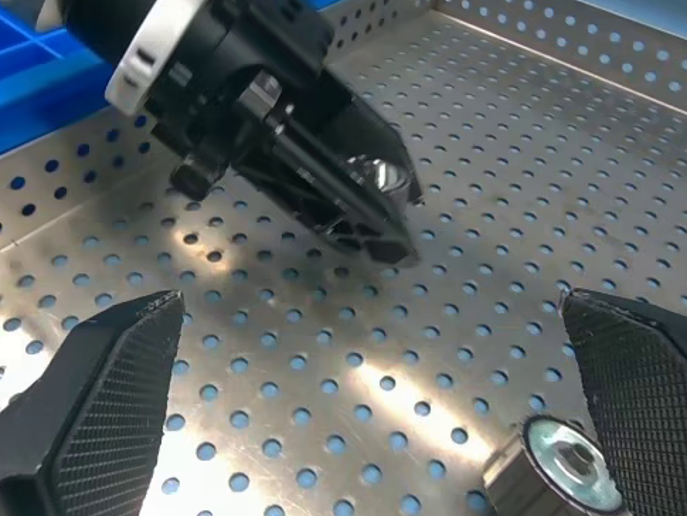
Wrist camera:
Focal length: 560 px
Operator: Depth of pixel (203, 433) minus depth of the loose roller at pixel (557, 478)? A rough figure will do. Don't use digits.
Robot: Three centimetres.
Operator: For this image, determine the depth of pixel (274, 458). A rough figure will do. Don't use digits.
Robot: Nineteen centimetres.
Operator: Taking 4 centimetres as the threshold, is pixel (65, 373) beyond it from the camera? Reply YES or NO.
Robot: YES.
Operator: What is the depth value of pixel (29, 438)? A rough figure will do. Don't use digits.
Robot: Six centimetres.
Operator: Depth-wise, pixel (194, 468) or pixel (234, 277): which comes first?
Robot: Pixel (194, 468).
